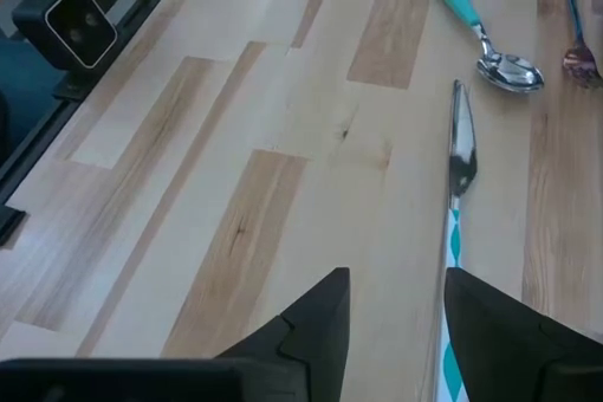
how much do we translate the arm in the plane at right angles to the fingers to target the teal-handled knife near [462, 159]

2.1 inches right / 0.2 inches up

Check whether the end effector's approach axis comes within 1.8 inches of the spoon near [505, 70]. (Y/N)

N

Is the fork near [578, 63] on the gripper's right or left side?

Right

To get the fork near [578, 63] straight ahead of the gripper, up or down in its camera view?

Up

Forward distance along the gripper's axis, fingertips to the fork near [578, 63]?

8.2 inches

